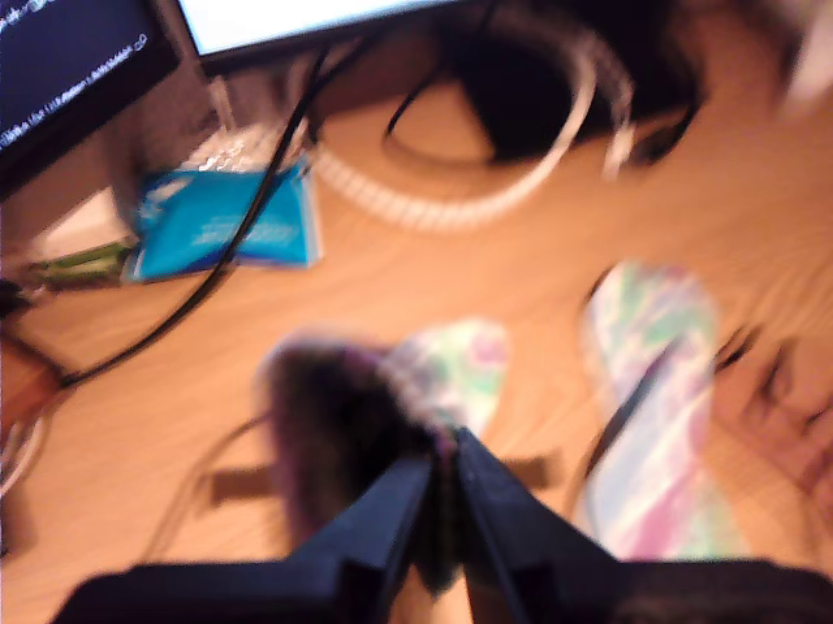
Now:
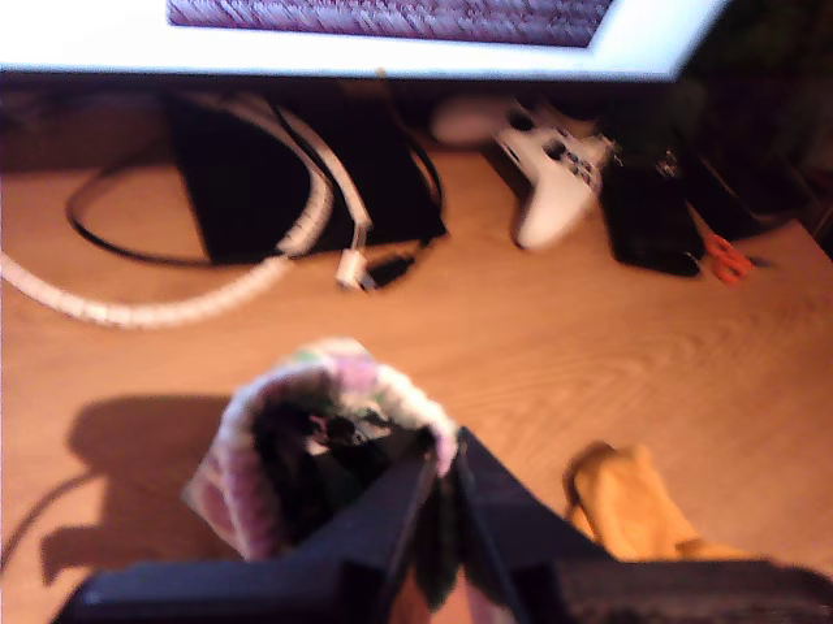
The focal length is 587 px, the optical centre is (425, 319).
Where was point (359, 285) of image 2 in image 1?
[628, 164]
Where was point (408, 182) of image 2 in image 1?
[662, 58]
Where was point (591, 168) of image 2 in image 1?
out of view
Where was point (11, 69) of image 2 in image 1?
[377, 15]
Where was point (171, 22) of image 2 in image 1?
out of view
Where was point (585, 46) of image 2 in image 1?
out of view
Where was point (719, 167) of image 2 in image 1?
out of view
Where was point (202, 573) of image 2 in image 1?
on the gripper
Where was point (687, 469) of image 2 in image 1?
out of view
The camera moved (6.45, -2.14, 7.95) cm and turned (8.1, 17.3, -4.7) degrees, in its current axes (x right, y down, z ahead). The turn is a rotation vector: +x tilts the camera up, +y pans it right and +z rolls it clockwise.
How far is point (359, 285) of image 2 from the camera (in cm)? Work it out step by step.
In image 1: (628, 164)
Lens distortion: small
Corrected for the turn = (628, 164) rotated by (-8.1, -17.3, 4.7) degrees = (448, 265)
Shift in x = 448 - 359 = 89 px
Pixels from centre = 448 - 425 = 23 px
Depth = (focal length · move right - pixels from centre · move ahead) / shift = (587 · 6.45 - 23 · 7.95) / 89 = (3786.15 - 182.85) / 89 = 3603.3 / 89 = 40.5 cm
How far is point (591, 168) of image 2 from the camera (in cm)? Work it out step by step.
In image 1: out of view, so can't triangulate
Depth ≈ 50.6 cm
